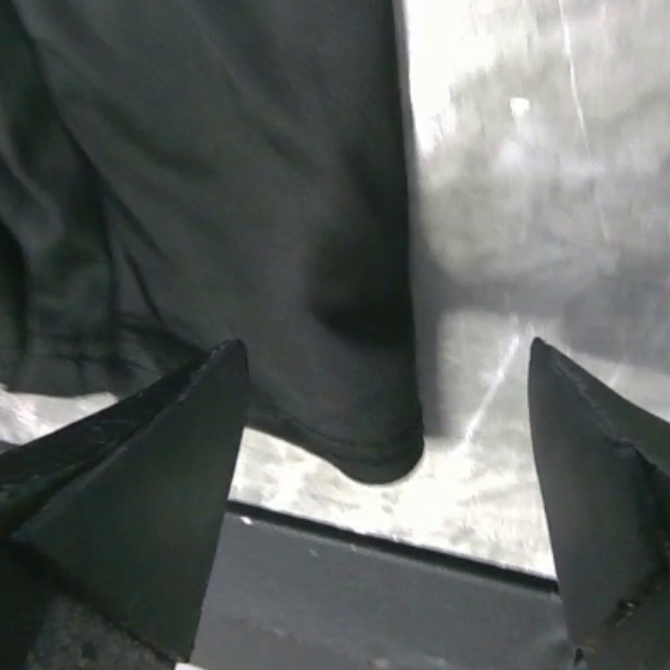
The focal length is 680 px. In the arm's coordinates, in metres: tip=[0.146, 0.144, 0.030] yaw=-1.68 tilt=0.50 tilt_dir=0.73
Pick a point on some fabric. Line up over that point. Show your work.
Fabric: at (126, 162)
Where the gripper would land: (419, 309)
Offset right in the picture ≈ -0.082 m
Offset up in the picture ≈ 0.027 m
Picture right, in the arm's axes = (cos(yaw), sin(yaw)) = (cos(-1.68), sin(-1.68)) = (-0.109, -0.994)
Picture up, in the arm's axes = (-sin(yaw), cos(yaw)) = (0.994, -0.109)
Move = offset right × picture right + offset up × picture up = -0.082 × (-0.109, -0.994) + 0.027 × (0.994, -0.109) = (0.036, 0.079) m
New position = tip + move = (0.146, 0.144) + (0.036, 0.079) = (0.182, 0.223) m
Length of the move = √(0.036² + 0.079²) = 0.087 m
Already lined up (within 0.02 m)? 0.087 ≥ 0.02, so no
